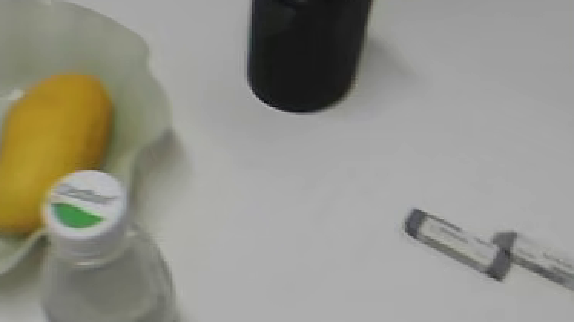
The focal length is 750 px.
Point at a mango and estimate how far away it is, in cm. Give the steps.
Pixel: (56, 128)
Endpoints: (1, 141), (93, 168)
Apparent size = √((93 - 1)² + (168 - 141)²) = 96 px
Physical size ≈ 5.7 cm
Depth = focal length · physical size / apparent size = 750 · 5.7 / 96 = 44.5 cm
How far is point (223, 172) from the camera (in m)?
0.49
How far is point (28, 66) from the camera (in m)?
0.53
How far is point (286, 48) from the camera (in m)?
0.48
